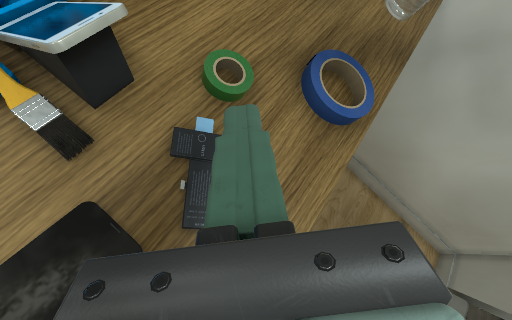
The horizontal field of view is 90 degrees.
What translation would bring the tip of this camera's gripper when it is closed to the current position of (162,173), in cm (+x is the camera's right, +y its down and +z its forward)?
(-8.8, 4.2, 9.9)

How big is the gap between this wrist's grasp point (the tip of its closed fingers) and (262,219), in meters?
0.097

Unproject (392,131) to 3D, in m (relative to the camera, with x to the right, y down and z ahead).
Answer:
(0.556, -0.116, 1.038)

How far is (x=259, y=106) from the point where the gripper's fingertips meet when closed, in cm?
17.3

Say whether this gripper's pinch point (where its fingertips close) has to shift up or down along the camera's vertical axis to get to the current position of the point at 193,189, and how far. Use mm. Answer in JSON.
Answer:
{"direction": "down", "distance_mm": 59}

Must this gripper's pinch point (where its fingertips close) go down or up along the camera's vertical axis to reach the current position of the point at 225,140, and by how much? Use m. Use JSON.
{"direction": "down", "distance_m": 0.018}

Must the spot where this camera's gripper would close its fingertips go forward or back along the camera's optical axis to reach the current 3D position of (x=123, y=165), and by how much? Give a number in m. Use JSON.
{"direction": "forward", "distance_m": 0.087}

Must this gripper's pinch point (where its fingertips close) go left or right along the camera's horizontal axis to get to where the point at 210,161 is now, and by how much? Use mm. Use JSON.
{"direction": "left", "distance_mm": 42}

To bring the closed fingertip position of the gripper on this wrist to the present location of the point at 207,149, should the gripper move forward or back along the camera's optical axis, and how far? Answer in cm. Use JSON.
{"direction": "forward", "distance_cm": 11.9}

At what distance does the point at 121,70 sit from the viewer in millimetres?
260

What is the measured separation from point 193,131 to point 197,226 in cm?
10.3

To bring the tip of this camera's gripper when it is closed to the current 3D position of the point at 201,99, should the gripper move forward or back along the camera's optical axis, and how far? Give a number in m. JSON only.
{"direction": "forward", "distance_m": 0.140}

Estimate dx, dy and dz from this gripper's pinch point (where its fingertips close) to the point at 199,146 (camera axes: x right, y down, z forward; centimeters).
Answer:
(-5.4, 1.3, 11.7)

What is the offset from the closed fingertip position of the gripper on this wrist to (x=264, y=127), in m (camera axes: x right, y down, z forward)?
(0.020, -0.014, 0.161)

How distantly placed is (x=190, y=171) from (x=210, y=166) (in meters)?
0.022

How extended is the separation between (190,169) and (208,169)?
1.9 centimetres

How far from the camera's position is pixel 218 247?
6.3 cm

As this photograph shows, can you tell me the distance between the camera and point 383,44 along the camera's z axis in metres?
0.476

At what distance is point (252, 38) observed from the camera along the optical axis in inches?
14.28

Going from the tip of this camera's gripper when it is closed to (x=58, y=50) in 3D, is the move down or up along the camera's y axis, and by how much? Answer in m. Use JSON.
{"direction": "up", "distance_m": 0.049}
